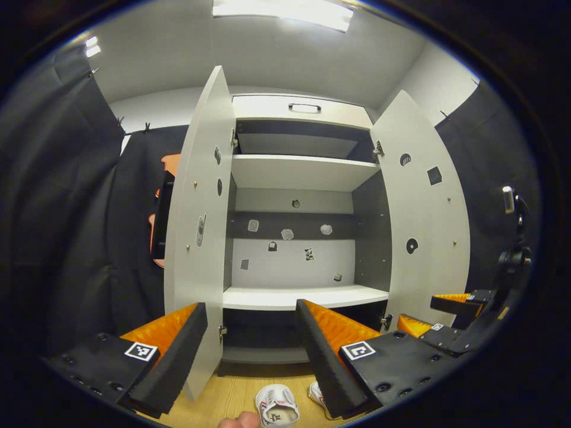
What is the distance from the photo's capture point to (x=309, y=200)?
2.627 ft

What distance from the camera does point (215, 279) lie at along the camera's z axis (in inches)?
13.97

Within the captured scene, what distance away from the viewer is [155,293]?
80.0 cm

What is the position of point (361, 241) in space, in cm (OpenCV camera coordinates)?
(30.9, 12.1, 71.4)

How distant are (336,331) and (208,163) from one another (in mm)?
334

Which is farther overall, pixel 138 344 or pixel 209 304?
pixel 209 304

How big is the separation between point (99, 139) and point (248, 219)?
1031 millimetres

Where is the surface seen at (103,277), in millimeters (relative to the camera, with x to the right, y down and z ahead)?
(-912, 378, 584)

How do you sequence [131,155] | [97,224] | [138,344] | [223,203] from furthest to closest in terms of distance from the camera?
1. [131,155]
2. [97,224]
3. [223,203]
4. [138,344]

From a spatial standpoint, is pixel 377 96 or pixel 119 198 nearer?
pixel 119 198

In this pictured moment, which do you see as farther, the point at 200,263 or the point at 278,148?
the point at 278,148

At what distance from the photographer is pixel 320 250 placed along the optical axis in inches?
30.03

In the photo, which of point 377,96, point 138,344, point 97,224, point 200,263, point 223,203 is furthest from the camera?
point 377,96

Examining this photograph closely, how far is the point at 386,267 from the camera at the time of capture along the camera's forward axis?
52.7cm

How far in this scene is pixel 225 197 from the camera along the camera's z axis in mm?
453

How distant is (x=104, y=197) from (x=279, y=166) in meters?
0.975

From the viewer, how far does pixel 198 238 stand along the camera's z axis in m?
0.269

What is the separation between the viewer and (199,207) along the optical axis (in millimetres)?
274

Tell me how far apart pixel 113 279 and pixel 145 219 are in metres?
0.450

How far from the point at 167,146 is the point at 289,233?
39.31 inches

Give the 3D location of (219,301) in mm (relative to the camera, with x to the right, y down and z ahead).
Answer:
(-143, 228, 374)

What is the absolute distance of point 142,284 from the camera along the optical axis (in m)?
0.790

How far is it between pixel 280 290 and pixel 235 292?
0.536 feet
